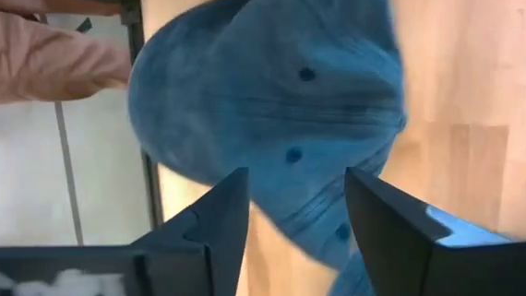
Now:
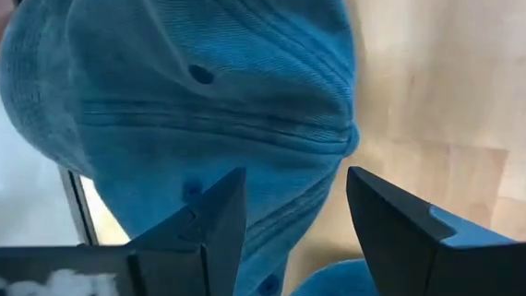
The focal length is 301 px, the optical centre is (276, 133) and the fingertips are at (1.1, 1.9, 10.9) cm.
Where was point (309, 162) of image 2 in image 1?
[375, 133]
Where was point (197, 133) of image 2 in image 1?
[292, 120]
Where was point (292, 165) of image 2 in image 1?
[362, 136]
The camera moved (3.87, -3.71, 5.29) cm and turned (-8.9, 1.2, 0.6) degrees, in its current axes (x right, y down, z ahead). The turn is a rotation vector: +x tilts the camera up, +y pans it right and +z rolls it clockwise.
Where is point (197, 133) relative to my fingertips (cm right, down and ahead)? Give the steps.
In image 1: (292, 120)
Lens distortion: small
Without the rotation = (292, 120) rotated by (8.9, -1.2, -0.6) degrees = (286, 72)
Parallax in x = 286 - 197 = 89 px
Pixels from centre = 286 - 276 = 10 px
Depth = (focal length * move right - pixels from centre * move ahead) / parallax = (301 * 3.87 - 10 * 5.29) / 89 = (1164.87 - 52.9) / 89 = 1111.97 / 89 = 12.5 cm
Right of the camera = (x - centre x) * depth / focal length = (197 - 276) * 12.5 / 301 = -3.3 cm
Down from the camera = (y - centre y) * depth / focal length = (133 - 133) * 12.5 / 301 = 0.0 cm
Offset = (right, down, depth) - fingertips = (-3.3, 0.0, 12.5) - (1.1, 1.9, 10.9) = (-4.4, -1.9, 1.6) cm
If I closed now, would that point be between the fingertips? no
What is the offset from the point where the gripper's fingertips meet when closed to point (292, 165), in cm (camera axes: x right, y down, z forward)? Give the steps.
In image 1: (362, 136)
Lens distortion: small
Without the rotation = (362, 136) rotated by (8.9, -1.2, -0.6) degrees = (356, 88)
Parallax in y = 88 - 165 = -77 px
Pixels from centre = 88 - 133 = -45 px
Depth = (focal length * move down - pixels from centre * move ahead) / parallax = (301 * (-3.71) - (-45) * 5.29) / (-77) = (-1116.71 - (-238.05)) / (-77) = -878.66 / (-77) = 11.4 cm
Right of the camera = (x - centre x) * depth / focal length = (292 - 276) * 11.4 / 301 = 0.6 cm
Down from the camera = (y - centre y) * depth / focal length = (165 - 133) * 11.4 / 301 = 1.2 cm
Offset = (right, down, depth) - fingertips = (0.6, 1.2, 11.4) - (1.1, 1.9, 10.9) = (-0.5, -0.7, 0.5) cm
If I closed now, would that point be between the fingertips? maybe
